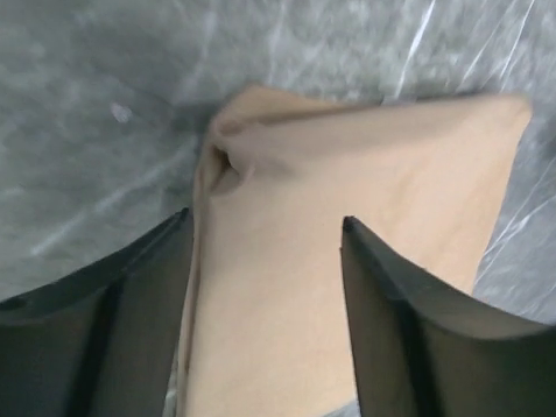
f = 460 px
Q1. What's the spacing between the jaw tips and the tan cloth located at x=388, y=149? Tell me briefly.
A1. Roughly 0.104 meters.

